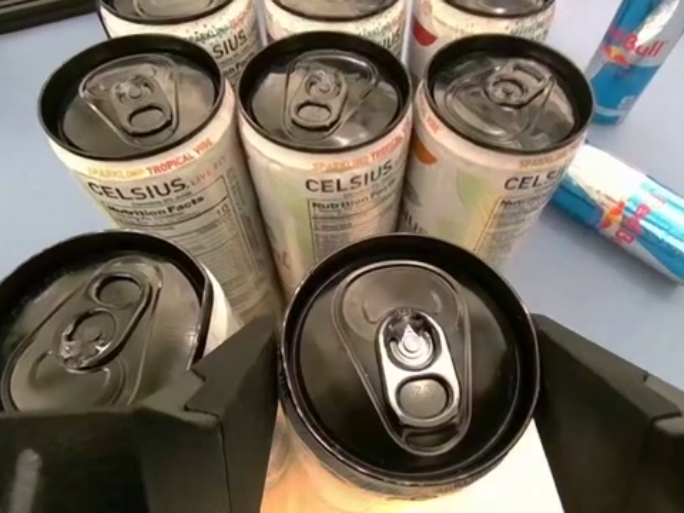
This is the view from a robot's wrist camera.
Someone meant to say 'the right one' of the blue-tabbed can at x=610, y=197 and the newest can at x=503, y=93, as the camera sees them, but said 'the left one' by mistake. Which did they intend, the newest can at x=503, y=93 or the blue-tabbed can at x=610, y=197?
the blue-tabbed can
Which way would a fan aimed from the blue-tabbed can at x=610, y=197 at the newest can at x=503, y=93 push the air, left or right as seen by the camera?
left
